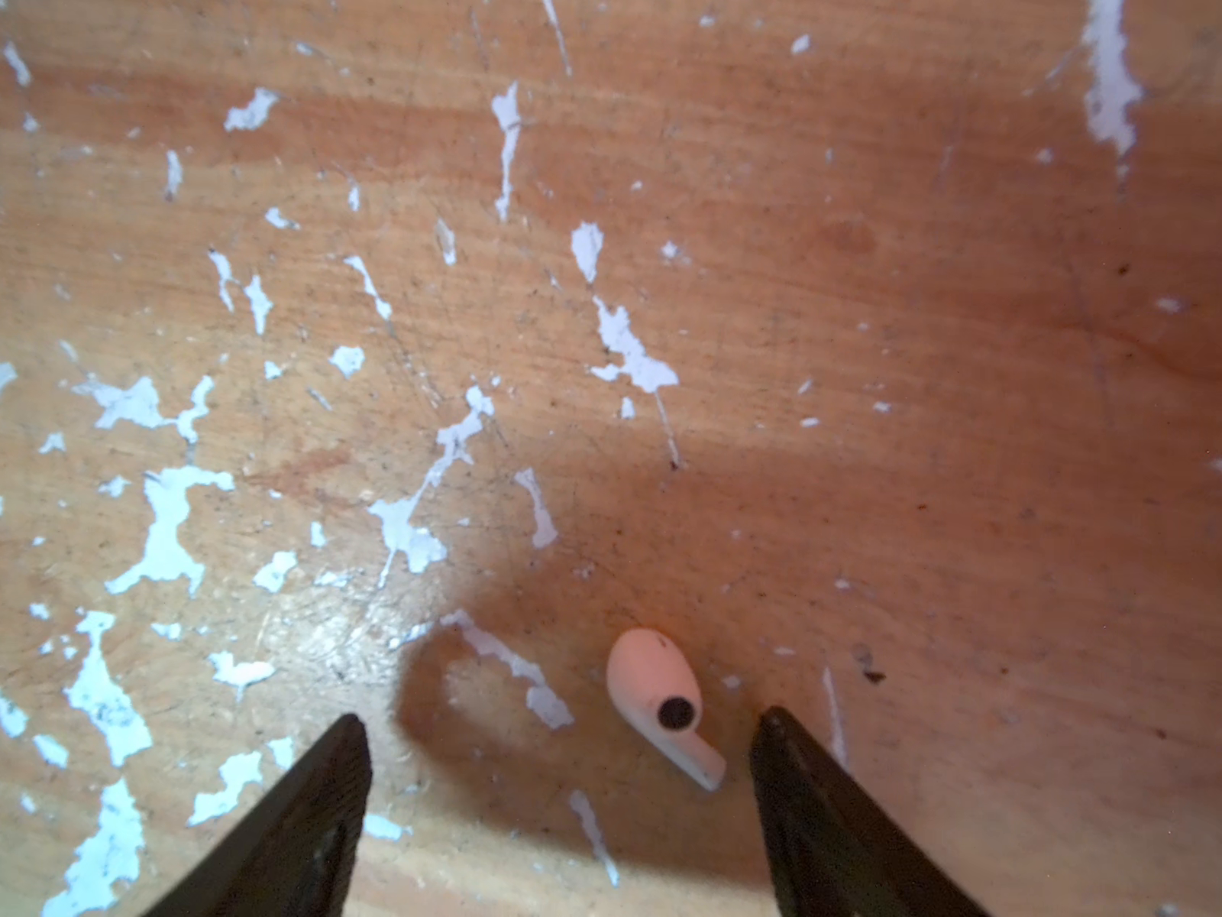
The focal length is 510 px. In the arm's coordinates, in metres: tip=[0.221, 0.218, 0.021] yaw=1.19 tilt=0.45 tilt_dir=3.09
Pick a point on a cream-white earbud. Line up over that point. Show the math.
Cream-white earbud: at (654, 689)
Going straight down, the gripper lands at: (563, 713)
Error right in the image ≈ 0.016 m
Error up in the image ≈ 0.013 m
Image right, in the arm's axes = (cos(yaw), sin(yaw)) = (cos(1.19), sin(1.19)) = (0.372, 0.928)
Image up, in the arm's axes = (-sin(yaw), cos(yaw)) = (-0.928, 0.372)
Move = error right × image right + error up × image up = 0.016 × (0.372, 0.928) + 0.013 × (-0.928, 0.372) = (-0.006, 0.020) m
New position = tip + move = (0.221, 0.218) + (-0.006, 0.020) = (0.215, 0.238) m
Length of the move = √((-0.006)² + 0.020²) = 0.021 m
Lined up already (within 0.02 m)? 0.021 ≥ 0.02, so no
